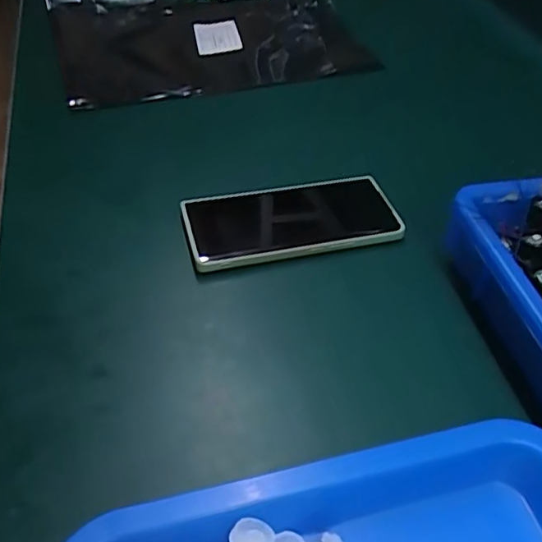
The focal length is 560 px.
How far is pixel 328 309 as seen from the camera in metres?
0.371

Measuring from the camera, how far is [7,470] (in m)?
0.295

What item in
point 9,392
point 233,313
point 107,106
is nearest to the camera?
point 9,392

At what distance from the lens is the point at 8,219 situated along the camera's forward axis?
42.1cm

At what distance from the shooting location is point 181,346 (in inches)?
13.88

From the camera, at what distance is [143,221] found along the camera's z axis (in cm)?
41.8

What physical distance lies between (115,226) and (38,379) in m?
0.133

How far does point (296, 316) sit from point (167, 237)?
113 mm

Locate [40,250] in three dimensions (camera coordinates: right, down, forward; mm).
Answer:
(-163, -14, 402)

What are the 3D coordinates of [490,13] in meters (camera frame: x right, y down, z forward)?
(0.237, -0.277, 0.609)

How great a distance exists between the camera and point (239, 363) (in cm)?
34.5

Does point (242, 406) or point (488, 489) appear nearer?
point (488, 489)

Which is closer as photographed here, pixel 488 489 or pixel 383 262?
pixel 488 489

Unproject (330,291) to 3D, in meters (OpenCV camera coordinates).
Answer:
(0.041, 0.014, 0.380)

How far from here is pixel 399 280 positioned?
39.1 centimetres

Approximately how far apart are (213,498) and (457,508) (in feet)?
0.411

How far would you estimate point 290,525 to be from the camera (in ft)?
0.874

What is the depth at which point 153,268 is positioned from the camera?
387mm

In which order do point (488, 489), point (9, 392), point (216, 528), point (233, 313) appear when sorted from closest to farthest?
point (216, 528) → point (488, 489) → point (9, 392) → point (233, 313)

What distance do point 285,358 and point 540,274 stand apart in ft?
0.551

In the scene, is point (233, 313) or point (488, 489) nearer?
point (488, 489)

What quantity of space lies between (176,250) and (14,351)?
0.405 ft

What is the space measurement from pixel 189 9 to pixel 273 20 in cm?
9.2
